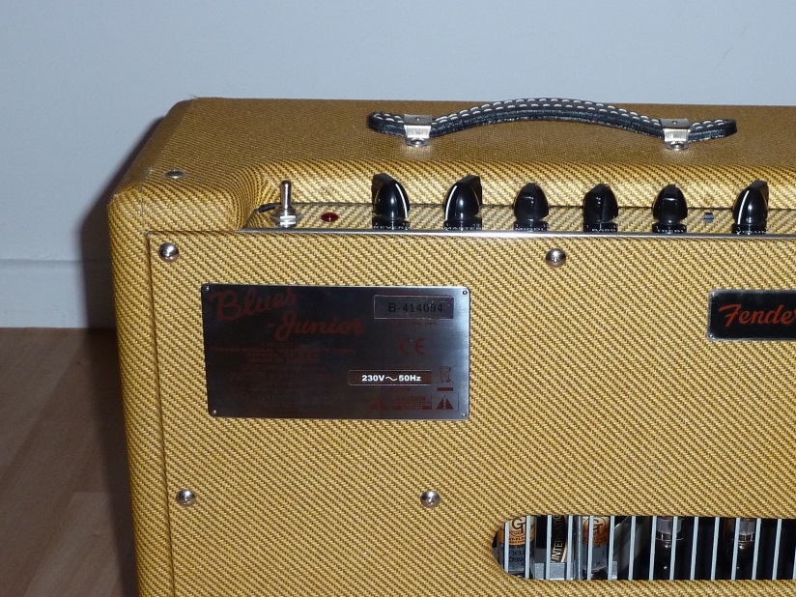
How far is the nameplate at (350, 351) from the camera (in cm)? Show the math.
Endpoints: (204, 351), (469, 353)
True span: about 13.9 cm
Span in pixels = sqrt((469 - 204)^2 + (353 - 351)^2) = 265 px
Focal length: about 1710 px
Distance from the camera = focal length * true span / span in pixels = 1710 * 13.9 / 265 = 89.7 cm
